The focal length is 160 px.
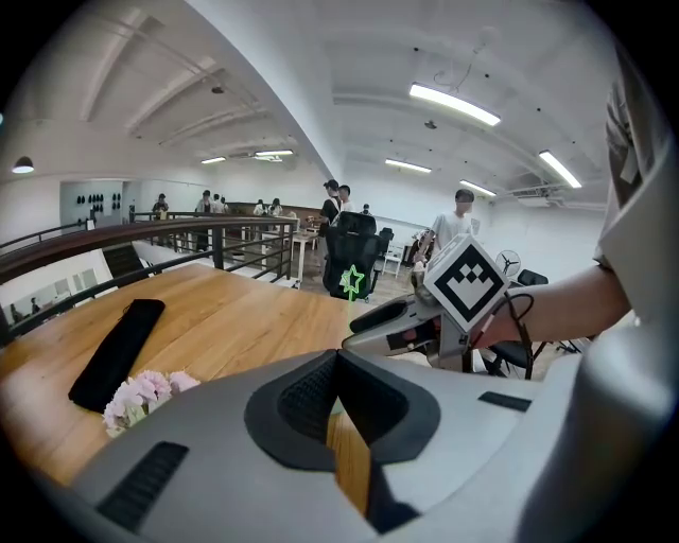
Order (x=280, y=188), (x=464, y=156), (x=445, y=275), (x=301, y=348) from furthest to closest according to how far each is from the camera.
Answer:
1. (x=280, y=188)
2. (x=464, y=156)
3. (x=301, y=348)
4. (x=445, y=275)

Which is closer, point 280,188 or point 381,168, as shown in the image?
point 381,168

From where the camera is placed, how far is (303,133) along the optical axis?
5.126 ft

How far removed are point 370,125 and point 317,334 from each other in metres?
4.095

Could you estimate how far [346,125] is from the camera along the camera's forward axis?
2851mm

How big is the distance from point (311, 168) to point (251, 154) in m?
1.848

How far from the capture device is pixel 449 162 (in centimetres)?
321.9

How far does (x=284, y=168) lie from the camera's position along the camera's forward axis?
4519mm

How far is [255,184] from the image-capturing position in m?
4.767

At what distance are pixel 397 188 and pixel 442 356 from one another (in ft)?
17.151

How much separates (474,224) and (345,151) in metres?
4.692

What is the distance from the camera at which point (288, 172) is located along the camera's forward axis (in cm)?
457.5

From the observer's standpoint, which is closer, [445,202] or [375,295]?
[375,295]

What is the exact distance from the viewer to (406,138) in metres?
2.851

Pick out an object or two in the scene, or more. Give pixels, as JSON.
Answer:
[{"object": "star", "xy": [352, 281]}]

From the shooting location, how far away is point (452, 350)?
0.141 metres

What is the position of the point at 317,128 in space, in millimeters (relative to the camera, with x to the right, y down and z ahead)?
(-283, -2076, 1871)

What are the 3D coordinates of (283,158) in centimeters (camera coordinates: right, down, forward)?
(-172.6, -364.8, 441.9)
